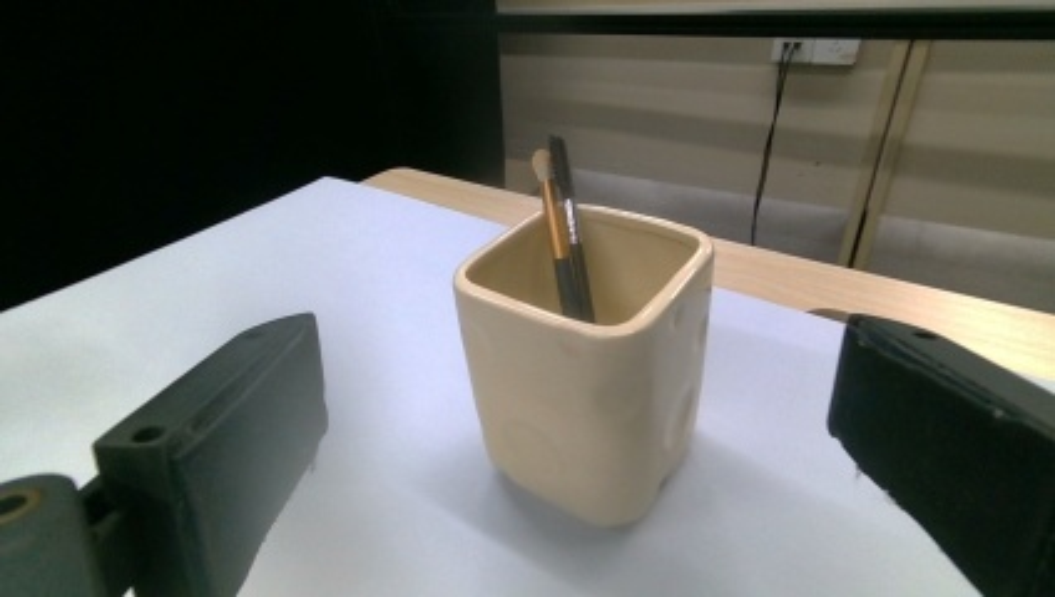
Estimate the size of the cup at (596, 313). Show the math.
Real size ≈ 13.0 cm
Opposite edges: (509, 476), (648, 217)
Apparent size = √((648 - 509)² + (476 - 217)²) = 294 px
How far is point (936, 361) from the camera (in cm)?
6.9
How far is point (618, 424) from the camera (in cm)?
19.0
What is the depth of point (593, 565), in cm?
22.0
